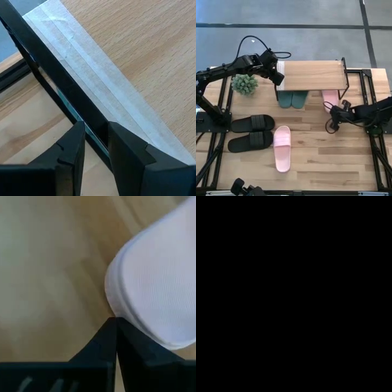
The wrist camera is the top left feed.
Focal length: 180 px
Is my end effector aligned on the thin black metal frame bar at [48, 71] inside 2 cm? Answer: nope
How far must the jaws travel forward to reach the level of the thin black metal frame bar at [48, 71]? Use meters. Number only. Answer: 0.013
